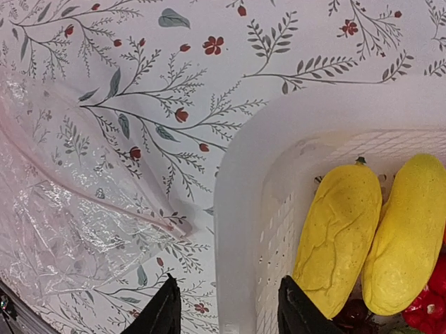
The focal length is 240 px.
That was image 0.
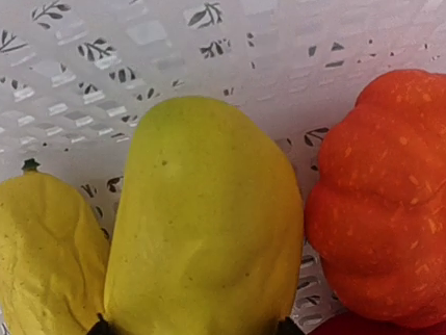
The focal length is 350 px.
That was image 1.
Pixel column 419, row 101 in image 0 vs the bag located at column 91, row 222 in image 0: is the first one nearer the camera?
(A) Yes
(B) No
A

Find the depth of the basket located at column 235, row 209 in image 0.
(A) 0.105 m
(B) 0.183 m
B

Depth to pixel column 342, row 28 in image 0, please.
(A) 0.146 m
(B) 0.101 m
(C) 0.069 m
A

